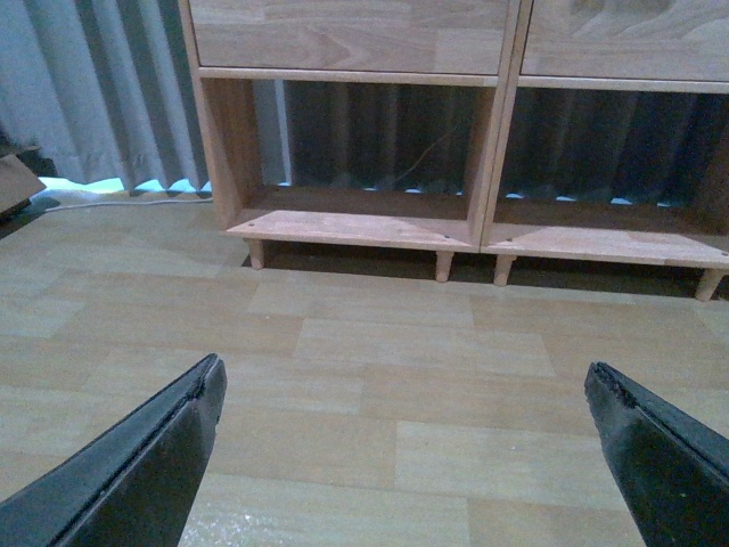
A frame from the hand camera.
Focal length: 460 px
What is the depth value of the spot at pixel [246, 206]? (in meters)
It's 1.20 meters away.
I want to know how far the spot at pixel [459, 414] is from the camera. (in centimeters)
The depth is 74 centimeters.
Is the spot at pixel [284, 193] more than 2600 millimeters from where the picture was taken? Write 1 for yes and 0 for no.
0
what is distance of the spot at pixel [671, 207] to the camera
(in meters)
Around 1.23 meters.
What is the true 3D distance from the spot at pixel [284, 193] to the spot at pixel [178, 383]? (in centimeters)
Around 123 centimeters.
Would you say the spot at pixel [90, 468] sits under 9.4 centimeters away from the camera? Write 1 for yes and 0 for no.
1
